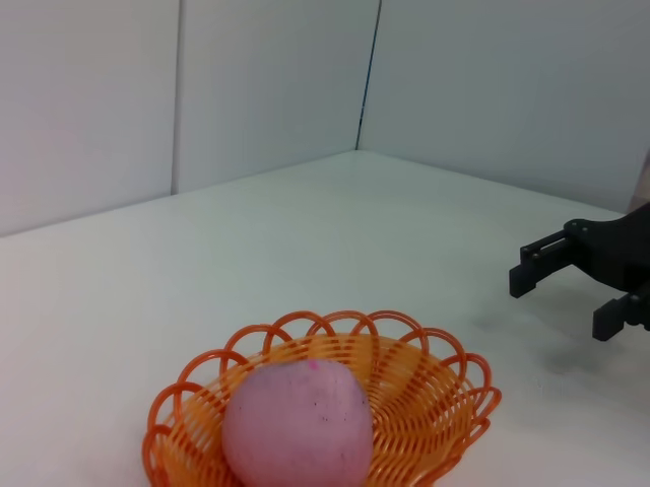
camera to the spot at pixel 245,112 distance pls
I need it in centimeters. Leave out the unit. 63.1
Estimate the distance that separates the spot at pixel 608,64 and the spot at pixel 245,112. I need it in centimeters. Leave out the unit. 41.8
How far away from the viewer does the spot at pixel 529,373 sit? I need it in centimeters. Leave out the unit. 36.6
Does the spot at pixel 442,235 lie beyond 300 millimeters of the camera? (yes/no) yes
